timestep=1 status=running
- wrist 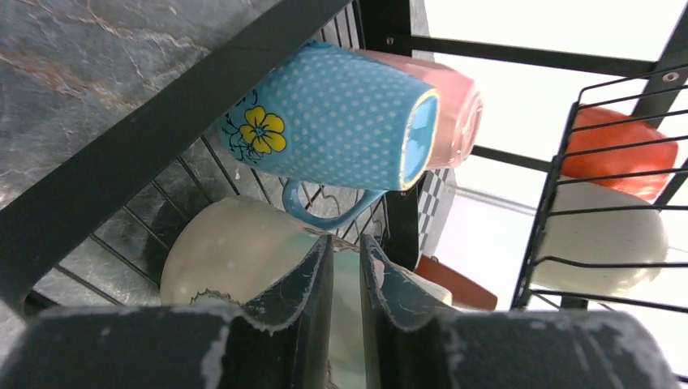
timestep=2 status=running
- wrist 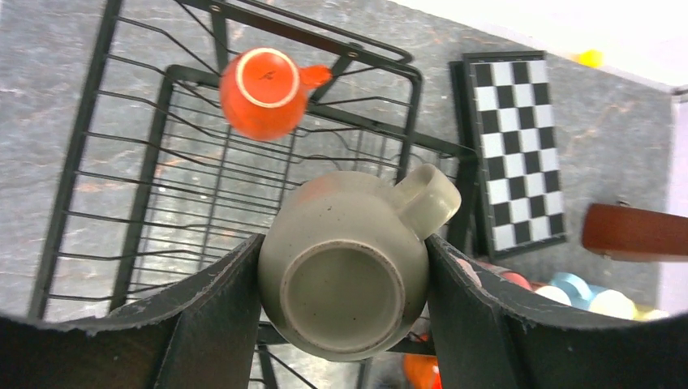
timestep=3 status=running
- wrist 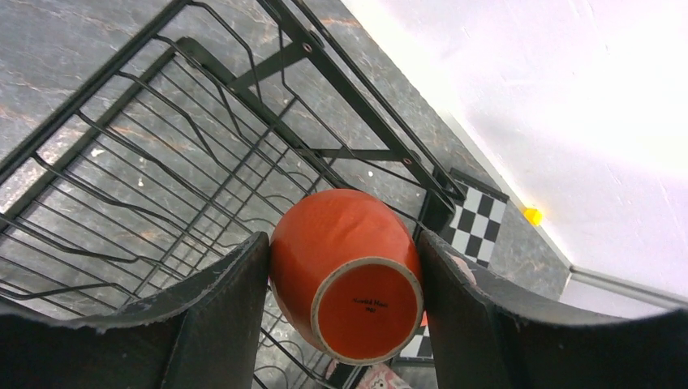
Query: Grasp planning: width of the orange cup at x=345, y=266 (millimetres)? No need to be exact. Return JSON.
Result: {"answer_mm": 54}
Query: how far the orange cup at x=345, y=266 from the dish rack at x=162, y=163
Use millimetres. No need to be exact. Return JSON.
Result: {"answer_mm": 325}
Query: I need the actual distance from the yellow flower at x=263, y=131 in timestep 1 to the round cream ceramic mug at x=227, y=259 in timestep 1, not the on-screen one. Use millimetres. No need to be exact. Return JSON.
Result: {"answer_mm": 68}
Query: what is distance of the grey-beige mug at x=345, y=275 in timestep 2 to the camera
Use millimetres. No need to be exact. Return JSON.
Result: {"answer_mm": 110}
